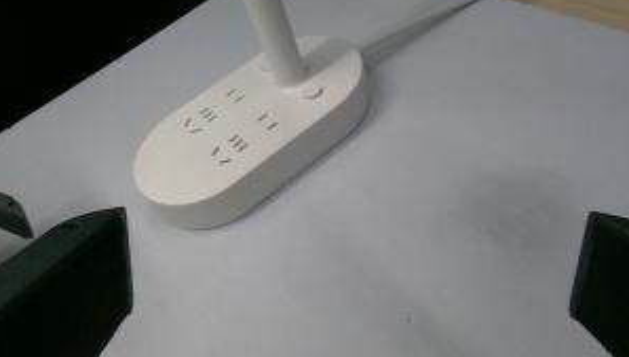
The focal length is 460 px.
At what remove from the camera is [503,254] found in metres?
0.234

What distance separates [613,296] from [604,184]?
189mm

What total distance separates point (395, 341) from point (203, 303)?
0.369 ft

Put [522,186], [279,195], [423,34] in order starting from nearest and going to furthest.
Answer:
[522,186] → [279,195] → [423,34]

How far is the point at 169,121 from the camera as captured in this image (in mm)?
332

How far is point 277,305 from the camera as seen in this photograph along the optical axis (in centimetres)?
25.0

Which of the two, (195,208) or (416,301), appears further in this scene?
(195,208)

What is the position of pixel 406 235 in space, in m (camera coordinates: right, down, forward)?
(0.051, 0.032, 0.256)

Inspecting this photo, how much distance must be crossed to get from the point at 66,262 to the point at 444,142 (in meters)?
0.254

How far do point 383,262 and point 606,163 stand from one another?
13.2cm

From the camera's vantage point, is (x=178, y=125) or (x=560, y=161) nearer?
(x=560, y=161)

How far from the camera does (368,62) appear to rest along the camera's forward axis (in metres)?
0.361

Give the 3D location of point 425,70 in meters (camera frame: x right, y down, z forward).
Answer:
(0.080, -0.078, 0.337)

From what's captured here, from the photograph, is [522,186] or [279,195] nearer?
[522,186]

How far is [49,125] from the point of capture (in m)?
0.430

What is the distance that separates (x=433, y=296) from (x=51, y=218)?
0.945 ft

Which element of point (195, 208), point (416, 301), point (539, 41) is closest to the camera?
point (416, 301)

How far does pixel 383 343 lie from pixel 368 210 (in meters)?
0.080

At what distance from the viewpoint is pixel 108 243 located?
0.081 m

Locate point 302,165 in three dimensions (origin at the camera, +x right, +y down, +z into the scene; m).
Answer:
(-0.008, -0.008, 0.303)

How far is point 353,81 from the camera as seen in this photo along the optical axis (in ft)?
0.998

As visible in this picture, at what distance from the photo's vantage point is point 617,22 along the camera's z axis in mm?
317

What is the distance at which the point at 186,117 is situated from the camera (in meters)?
0.329
